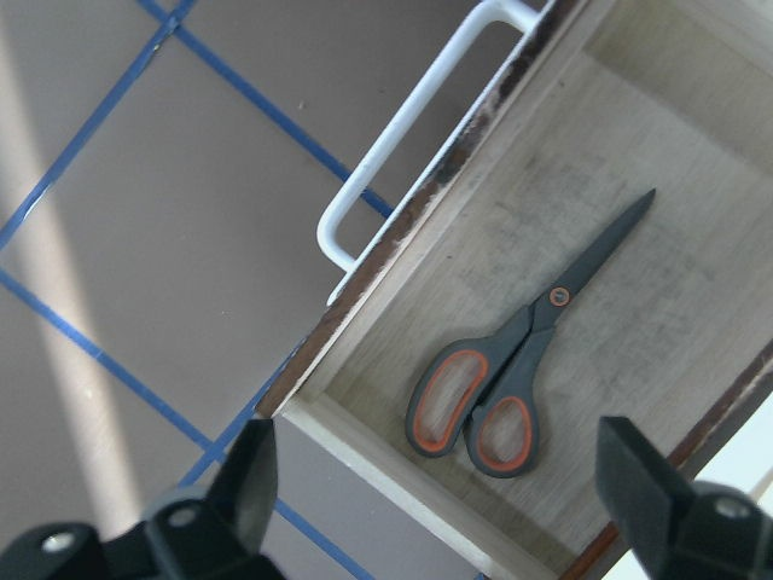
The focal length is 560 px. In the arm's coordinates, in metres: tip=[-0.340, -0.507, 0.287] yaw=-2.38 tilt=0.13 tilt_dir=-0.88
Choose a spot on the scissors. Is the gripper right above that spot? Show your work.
Scissors: pixel (476, 387)
Going straight down, the gripper lands at: (421, 334)
Gap right in the picture ~ 0.029 m
Gap up in the picture ~ -0.028 m
Picture right, in the arm's axes = (cos(yaw), sin(yaw)) = (cos(-2.38), sin(-2.38)) = (-0.724, -0.690)
Picture up, in the arm's axes = (-sin(yaw), cos(yaw)) = (0.690, -0.724)
Move = gap right * picture right + gap up * picture up = 0.029 * (-0.724, -0.690) + (-0.028) * (0.690, -0.724) = (-0.040, 0.000) m
New position = tip + move = (-0.340, -0.507) + (-0.040, 0.000) = (-0.380, -0.507) m
Distance to move = sqrt((-0.040)**2 + 0.000**2) = 0.040 m
Lined up (within 0.02 m)? 0.040 >= 0.02, so no
